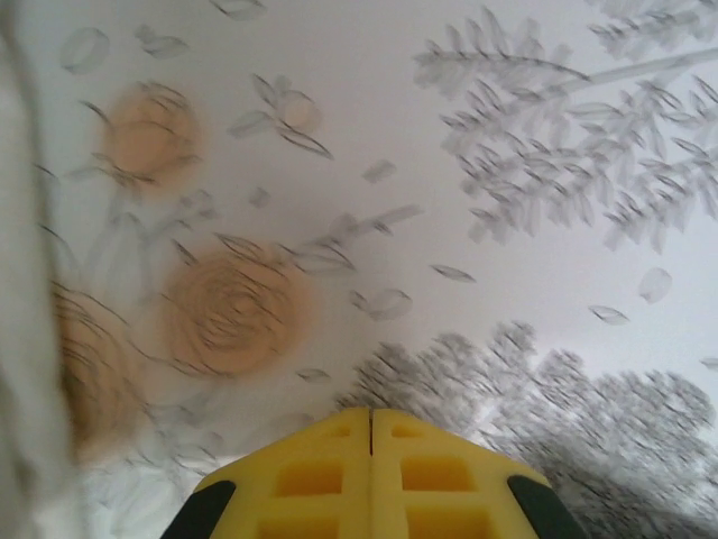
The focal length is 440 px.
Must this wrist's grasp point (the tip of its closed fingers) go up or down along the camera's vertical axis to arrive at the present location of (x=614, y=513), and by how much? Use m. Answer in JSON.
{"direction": "down", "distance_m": 0.023}

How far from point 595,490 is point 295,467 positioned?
0.075 m

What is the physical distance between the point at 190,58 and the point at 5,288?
56 millimetres

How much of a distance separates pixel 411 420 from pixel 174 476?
0.054 m

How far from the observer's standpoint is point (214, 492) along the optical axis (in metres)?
0.060

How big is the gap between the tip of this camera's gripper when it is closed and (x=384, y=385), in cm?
1.0

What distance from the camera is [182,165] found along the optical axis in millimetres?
88

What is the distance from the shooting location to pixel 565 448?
0.327 feet

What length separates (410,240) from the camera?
0.092 m

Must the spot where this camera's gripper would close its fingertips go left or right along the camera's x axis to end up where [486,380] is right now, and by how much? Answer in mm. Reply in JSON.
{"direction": "right", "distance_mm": 26}

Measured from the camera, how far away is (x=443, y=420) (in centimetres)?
9.7

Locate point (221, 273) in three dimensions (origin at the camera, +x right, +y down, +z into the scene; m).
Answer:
(-0.029, 0.001, 0.091)

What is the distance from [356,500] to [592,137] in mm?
84

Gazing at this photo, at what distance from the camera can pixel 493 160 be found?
0.091 meters

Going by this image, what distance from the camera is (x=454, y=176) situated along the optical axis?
3.59 inches

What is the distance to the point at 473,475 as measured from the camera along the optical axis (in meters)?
0.065

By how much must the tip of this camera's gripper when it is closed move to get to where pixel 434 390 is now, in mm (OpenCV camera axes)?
(14, -8, 3)

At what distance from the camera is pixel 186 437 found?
94mm

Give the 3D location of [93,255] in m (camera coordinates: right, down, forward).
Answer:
(-0.055, -0.003, 0.089)

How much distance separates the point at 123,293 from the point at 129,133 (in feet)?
0.107

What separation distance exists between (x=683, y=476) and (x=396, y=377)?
73 millimetres

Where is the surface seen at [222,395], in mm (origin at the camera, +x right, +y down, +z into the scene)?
(-30, 27, 94)
